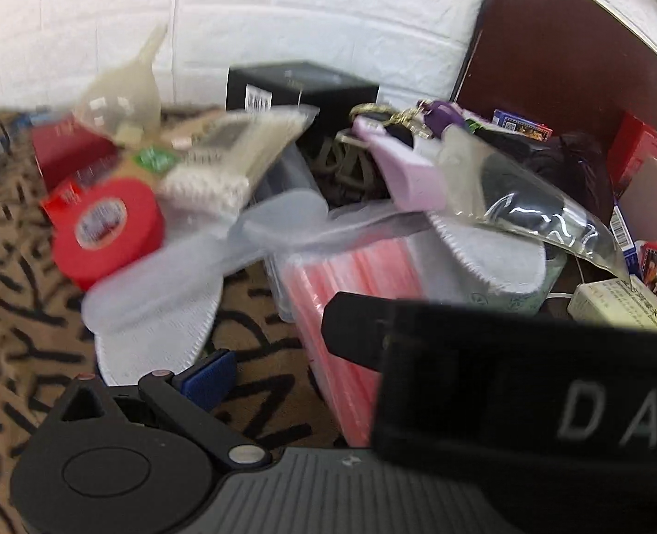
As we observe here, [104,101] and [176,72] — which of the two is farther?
[176,72]

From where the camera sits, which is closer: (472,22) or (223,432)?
(223,432)

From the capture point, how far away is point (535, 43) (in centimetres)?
25.4

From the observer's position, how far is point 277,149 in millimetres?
166

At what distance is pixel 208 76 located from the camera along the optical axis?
0.313 meters

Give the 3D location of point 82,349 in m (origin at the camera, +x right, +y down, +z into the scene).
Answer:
(-0.115, 0.037, 0.129)

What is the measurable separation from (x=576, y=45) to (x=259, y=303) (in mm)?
394

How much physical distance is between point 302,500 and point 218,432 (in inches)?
1.09

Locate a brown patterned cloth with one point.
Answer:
[15, 296]

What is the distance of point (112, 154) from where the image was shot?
220 mm

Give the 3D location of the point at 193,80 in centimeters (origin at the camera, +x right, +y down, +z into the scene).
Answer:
(-14.7, -19.9, 31.5)

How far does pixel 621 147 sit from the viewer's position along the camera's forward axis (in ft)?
0.974

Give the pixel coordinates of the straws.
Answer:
(355, 273)

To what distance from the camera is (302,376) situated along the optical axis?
13.9 cm

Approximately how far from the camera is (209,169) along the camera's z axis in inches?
6.45

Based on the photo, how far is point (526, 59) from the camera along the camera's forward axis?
0.884 ft

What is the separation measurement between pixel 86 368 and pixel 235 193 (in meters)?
0.106

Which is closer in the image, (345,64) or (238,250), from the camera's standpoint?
(238,250)

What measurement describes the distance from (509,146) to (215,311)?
18.2cm
